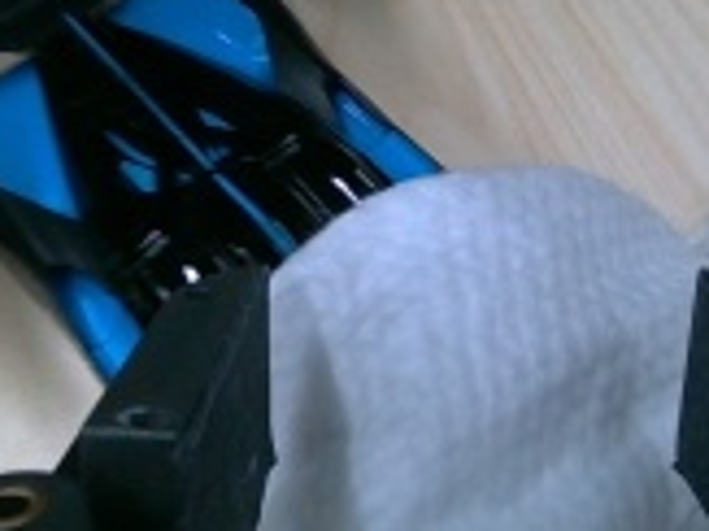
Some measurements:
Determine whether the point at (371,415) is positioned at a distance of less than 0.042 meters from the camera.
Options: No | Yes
No

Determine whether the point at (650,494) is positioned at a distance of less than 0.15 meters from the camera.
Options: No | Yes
Yes

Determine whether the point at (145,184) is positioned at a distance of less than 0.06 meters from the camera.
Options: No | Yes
No

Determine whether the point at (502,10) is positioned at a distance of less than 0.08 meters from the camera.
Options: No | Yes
No

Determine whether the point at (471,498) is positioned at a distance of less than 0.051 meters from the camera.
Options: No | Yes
No

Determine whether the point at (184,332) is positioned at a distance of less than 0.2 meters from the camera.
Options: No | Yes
Yes

